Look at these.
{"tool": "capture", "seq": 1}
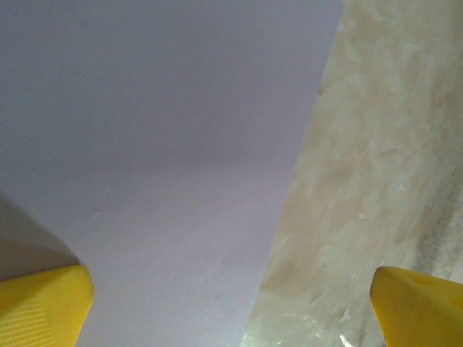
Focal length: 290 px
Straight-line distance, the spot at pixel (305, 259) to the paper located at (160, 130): 0.12 m.
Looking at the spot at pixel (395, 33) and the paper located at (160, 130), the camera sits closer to the paper located at (160, 130).
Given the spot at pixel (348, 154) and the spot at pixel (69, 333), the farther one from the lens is the spot at pixel (348, 154).
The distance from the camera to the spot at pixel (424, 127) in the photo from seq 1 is 0.21 m.
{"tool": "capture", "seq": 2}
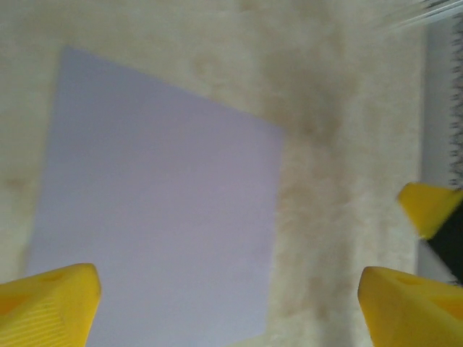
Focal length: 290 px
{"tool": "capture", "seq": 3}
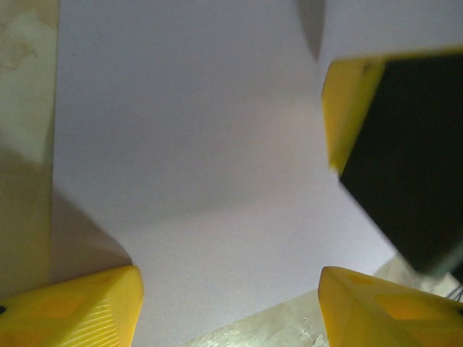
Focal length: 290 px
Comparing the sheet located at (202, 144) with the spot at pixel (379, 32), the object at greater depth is the spot at pixel (379, 32).
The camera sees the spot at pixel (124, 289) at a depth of 0.08 m.
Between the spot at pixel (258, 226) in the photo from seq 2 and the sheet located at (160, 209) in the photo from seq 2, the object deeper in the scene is the spot at pixel (258, 226) in the photo from seq 2.
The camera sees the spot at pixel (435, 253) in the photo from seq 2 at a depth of 0.16 m.
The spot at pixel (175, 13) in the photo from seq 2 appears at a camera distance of 0.20 m.
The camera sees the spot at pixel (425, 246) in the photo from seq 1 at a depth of 0.31 m.
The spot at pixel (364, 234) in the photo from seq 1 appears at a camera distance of 0.21 m.
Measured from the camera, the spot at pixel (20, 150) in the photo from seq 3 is 0.06 m away.
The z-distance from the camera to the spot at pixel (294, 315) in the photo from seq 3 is 0.17 m.
